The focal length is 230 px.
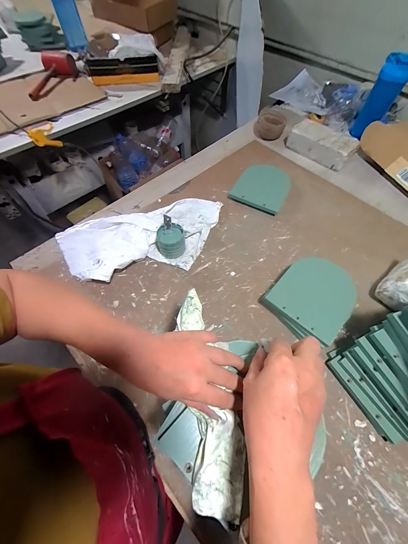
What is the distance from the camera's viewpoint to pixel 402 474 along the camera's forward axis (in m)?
0.379

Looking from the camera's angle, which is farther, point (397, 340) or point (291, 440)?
point (397, 340)

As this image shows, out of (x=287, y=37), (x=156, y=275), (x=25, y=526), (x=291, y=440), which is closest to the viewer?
(x=25, y=526)

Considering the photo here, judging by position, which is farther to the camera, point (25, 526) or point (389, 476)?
point (389, 476)

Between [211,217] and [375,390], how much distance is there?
51.0 cm

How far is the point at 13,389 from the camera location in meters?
0.194

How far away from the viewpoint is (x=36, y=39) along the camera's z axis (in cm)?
143.7

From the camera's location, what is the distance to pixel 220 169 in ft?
2.461

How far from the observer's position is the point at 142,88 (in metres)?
1.101

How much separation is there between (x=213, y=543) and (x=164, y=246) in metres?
0.501

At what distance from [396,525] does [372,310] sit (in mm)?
357

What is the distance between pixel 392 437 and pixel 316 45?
4.636 ft

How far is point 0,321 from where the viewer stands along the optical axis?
9.76 inches

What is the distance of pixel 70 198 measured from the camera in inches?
59.87

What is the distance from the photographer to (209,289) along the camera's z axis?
1.749 ft

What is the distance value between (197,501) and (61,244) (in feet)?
1.960

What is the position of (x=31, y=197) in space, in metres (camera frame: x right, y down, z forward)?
(-1.039, -0.449, 1.368)

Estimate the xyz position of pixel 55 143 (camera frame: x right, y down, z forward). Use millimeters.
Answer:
(-612, -529, 935)

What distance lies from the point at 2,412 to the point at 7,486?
1.93 inches

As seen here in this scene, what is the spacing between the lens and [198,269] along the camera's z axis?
0.561 metres

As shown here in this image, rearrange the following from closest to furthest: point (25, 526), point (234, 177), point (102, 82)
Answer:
point (25, 526)
point (234, 177)
point (102, 82)

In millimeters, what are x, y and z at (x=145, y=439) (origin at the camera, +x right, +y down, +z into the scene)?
(-92, 265, 358)

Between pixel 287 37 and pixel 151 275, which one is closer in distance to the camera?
pixel 151 275
